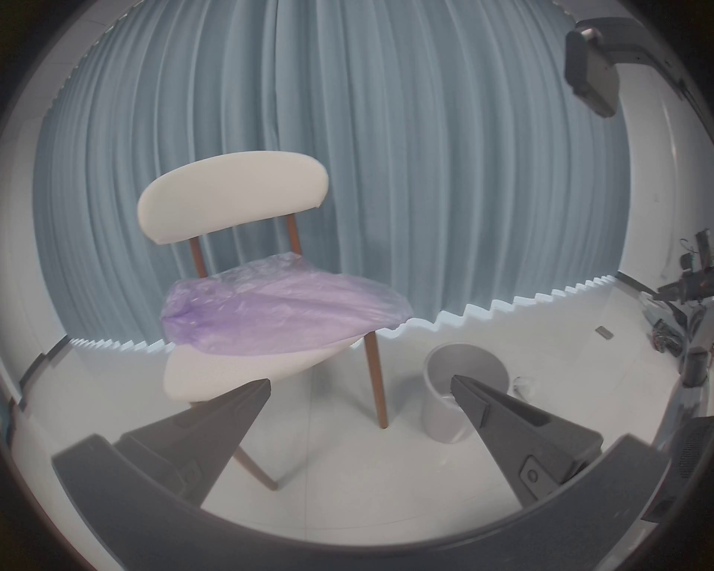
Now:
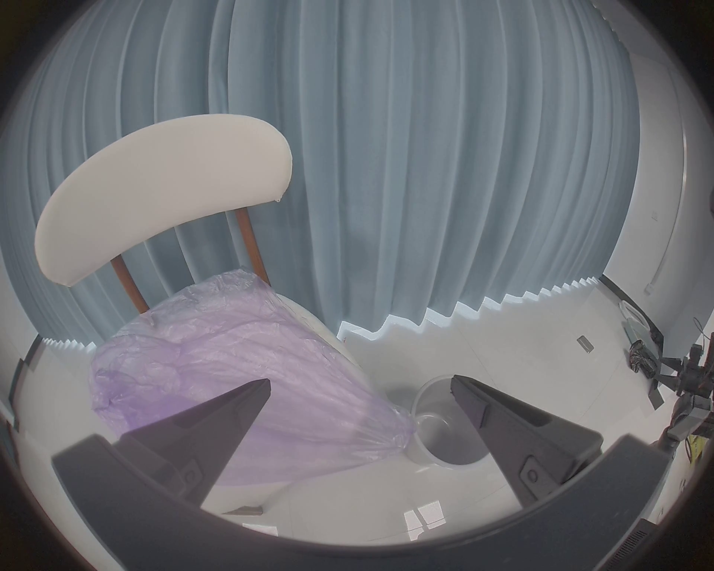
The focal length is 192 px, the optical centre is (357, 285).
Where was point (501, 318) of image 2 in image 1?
[514, 317]
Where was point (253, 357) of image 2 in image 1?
[300, 290]
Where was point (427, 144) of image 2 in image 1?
[420, 168]
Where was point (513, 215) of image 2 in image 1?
[503, 216]
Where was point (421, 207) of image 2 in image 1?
[422, 217]
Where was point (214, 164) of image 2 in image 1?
[276, 182]
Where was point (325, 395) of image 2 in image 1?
[349, 299]
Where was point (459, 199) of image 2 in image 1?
[453, 209]
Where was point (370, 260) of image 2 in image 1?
[384, 260]
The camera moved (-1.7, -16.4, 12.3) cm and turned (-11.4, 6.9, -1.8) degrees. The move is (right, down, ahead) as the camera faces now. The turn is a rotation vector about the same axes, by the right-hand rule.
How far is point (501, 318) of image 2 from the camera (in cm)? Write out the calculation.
Same point in image 1: (514, 317)
Lens distortion: too large to triangulate
Depth by eye ≈ 95.6 cm
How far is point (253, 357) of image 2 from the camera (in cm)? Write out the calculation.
Same point in image 1: (300, 290)
Lens distortion: too large to triangulate
Depth by eye ≈ 23.1 cm
